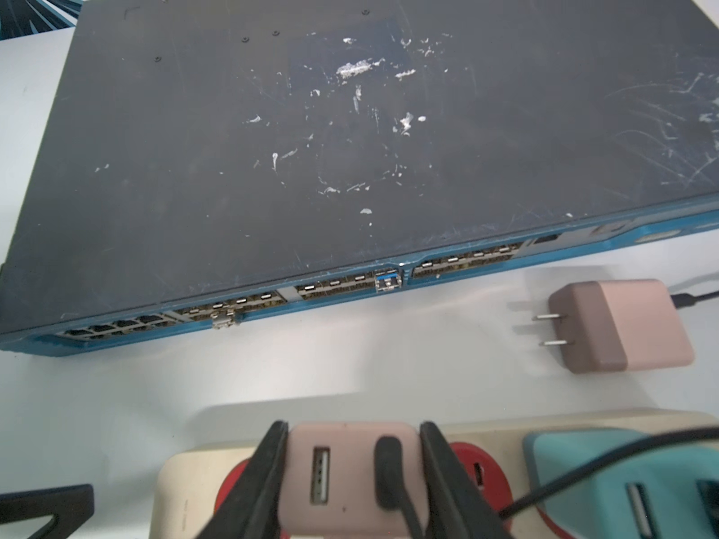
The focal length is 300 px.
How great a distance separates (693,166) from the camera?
15.5cm

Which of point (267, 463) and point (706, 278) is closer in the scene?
point (267, 463)

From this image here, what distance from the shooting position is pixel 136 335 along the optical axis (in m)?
0.190

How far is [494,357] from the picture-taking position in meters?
0.173

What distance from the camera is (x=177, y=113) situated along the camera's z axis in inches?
7.94

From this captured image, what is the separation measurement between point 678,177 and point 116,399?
32.9cm

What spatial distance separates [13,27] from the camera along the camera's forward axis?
335mm

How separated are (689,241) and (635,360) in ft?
0.330

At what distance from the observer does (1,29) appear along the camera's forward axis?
336 millimetres

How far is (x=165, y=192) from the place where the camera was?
0.179 metres

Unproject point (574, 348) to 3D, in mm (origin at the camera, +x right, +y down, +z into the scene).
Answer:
(111, 38, 160)

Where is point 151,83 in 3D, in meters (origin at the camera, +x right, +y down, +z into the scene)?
(-0.152, -0.126, 0.215)

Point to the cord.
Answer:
(390, 470)

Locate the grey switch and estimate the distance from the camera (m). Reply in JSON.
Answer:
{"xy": [348, 139], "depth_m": 0.182}

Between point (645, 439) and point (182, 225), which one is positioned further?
point (182, 225)

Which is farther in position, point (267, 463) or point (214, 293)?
point (214, 293)

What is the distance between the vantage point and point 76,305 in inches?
6.21

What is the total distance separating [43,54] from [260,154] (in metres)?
0.348

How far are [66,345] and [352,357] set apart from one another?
172mm
